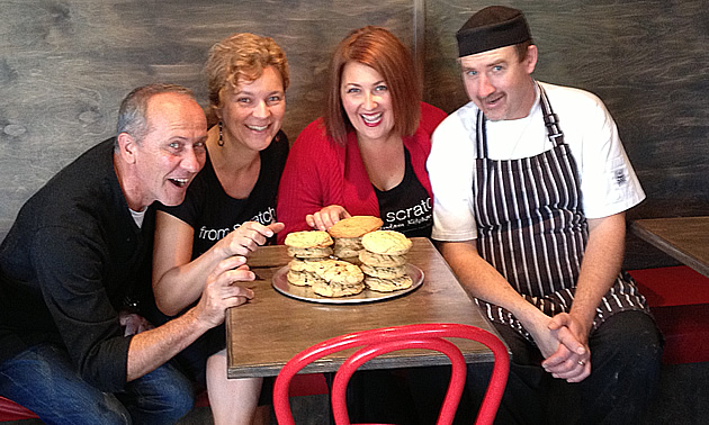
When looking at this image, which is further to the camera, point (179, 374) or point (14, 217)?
point (14, 217)

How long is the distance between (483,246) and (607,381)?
2.05 feet

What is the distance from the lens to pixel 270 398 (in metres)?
2.56

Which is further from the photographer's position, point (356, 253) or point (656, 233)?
point (656, 233)

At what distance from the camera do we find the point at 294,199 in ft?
8.97

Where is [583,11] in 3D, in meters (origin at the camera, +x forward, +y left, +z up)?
(3.25, -0.97, 0.85)

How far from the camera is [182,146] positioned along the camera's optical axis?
2264mm

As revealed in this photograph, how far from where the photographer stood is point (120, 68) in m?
3.08

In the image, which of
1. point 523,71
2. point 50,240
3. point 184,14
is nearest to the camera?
point 50,240

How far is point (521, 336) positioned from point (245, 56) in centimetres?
128

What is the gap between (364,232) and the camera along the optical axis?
7.22 ft

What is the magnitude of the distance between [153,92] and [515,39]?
3.90 feet

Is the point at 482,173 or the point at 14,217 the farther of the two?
the point at 14,217

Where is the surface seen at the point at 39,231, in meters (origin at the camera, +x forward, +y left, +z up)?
(2.14, 0.88, -0.05)

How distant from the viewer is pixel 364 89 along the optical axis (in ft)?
8.87

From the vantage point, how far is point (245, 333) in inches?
70.7

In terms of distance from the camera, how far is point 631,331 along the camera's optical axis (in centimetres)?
234

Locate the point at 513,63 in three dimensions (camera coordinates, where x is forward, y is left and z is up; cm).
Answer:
(258, -53, 50)

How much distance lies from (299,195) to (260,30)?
0.82 metres

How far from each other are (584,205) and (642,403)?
2.29ft

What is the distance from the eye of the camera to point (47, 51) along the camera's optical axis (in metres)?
3.02

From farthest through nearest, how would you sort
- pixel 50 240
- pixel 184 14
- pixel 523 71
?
1. pixel 184 14
2. pixel 523 71
3. pixel 50 240

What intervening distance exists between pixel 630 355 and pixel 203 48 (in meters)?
1.99
